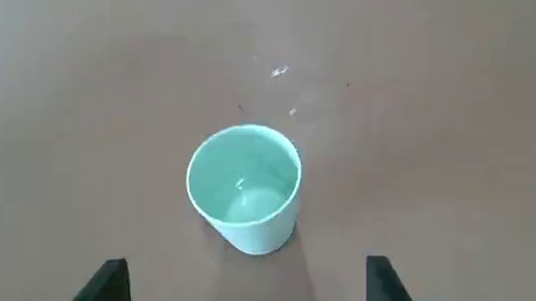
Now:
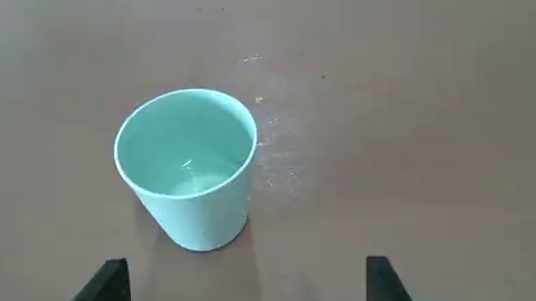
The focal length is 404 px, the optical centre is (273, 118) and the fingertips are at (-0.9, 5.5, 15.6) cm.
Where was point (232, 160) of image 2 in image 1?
[278, 177]
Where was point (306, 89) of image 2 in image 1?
[330, 99]
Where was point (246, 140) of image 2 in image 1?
[291, 167]
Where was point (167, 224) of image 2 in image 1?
[233, 240]
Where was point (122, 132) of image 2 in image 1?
[190, 169]
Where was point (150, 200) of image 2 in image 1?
[221, 227]
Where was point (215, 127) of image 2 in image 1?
[263, 153]
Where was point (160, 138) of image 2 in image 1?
[219, 166]
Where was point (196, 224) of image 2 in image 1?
[257, 239]
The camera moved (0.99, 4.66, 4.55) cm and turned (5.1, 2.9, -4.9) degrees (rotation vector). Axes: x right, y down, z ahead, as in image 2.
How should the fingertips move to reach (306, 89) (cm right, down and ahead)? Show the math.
Same point in image 1: (330, 99)
Lens distortion: small
With the camera's turn undone = (330, 99) rotated by (-5.1, -2.9, 4.9) degrees = (309, 139)
Disparity in y = 139 - 89 = 50 px
Pixels from centre = 139 - 118 = 21 px
Depth = (focal length · move down - pixels from centre · move ahead) / disparity = (404 · 4.66 - 21 · 4.55) / 50 = (1882.64 - 95.55) / 50 = 1787.09 / 50 = 35.7 cm
Right of the camera = (x - centre x) · depth / focal length = (306 - 273) · 35.7 / 404 = 2.9 cm
Down from the camera = (y - centre y) · depth / focal length = (89 - 118) · 35.7 / 404 = -2.6 cm
From the fingertips = (right, down, depth) - fingertips = (2.9, -2.6, 35.7) - (-0.9, 5.5, 15.6) = (3.8, -8.1, 20.1) cm
Between the fingers? no
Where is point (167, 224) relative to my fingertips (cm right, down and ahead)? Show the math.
Same point in image 1: (233, 240)
Lens distortion: small
With the camera's turn undone = (233, 240) rotated by (-5.1, -2.9, 4.9) degrees = (198, 276)
Disparity in y = 276 - 224 = 52 px
Pixels from centre = 276 - 118 = 158 px
Depth = (focal length · move down - pixels from centre · move ahead) / disparity = (404 · 4.66 - 158 · 4.55) / 52 = (1882.64 - 718.9) / 52 = 1163.74 / 52 = 22.4 cm
Right of the camera = (x - centre x) · depth / focal length = (167 - 273) · 22.4 / 404 = -5.9 cm
Down from the camera = (y - centre y) · depth / focal length = (224 - 118) · 22.4 / 404 = 5.9 cm
From the fingertips = (right, down, depth) - fingertips = (-5.9, 5.9, 22.4) - (-0.9, 5.5, 15.6) = (-5.0, 0.4, 6.8) cm
Between the fingers? no
